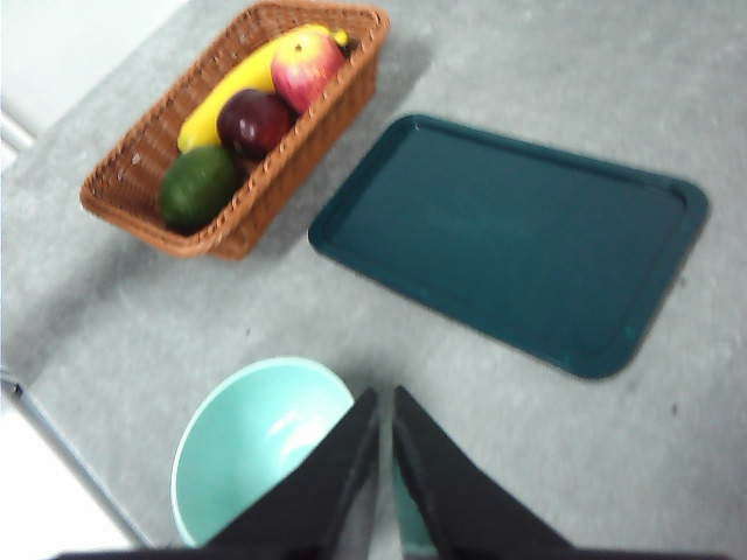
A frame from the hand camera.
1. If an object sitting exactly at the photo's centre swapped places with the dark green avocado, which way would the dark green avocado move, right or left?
right
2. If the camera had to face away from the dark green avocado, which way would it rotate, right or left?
right
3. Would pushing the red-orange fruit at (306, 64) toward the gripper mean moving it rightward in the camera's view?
yes
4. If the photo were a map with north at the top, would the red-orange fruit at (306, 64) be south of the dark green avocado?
no
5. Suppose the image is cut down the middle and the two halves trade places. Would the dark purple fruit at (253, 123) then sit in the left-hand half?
no
